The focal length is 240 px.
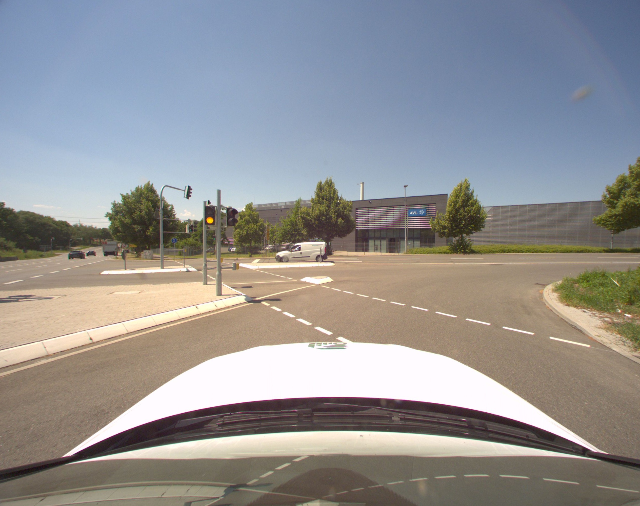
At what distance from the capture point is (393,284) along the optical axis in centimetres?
1060

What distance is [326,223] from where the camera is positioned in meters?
28.8

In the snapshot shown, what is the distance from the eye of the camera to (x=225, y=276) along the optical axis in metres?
13.0

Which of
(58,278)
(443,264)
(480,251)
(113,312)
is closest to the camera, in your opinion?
(113,312)

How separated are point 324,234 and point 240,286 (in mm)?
21280

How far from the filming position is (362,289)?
9220 mm

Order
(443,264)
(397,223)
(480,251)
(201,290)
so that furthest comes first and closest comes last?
(397,223)
(480,251)
(443,264)
(201,290)

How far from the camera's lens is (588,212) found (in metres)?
37.2

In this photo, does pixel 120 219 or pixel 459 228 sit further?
pixel 120 219

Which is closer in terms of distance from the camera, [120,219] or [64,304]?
[64,304]

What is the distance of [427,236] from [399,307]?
152ft

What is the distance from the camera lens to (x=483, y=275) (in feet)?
43.5

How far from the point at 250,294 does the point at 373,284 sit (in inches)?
203

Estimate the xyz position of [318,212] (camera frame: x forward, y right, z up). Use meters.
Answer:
(29.13, -0.77, 4.66)

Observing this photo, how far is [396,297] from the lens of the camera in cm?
789

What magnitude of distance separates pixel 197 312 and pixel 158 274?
1111 centimetres

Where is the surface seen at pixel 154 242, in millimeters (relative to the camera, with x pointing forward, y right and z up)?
(35087, -24945, 1350)

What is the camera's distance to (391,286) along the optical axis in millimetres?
10048

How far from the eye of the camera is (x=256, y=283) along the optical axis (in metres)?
10.9

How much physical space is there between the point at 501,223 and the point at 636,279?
4153 cm

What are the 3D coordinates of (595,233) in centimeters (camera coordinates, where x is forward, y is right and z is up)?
(3697, 4181, 273)

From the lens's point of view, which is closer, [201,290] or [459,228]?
[201,290]

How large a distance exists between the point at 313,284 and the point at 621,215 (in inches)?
1380
